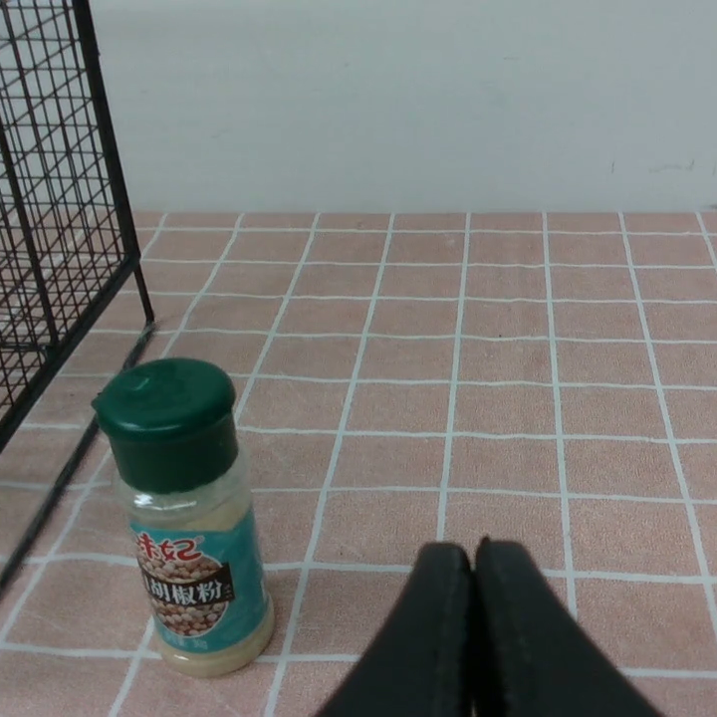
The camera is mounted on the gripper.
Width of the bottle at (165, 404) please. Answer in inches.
1.4 inches
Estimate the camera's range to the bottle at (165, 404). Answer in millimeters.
251 millimeters
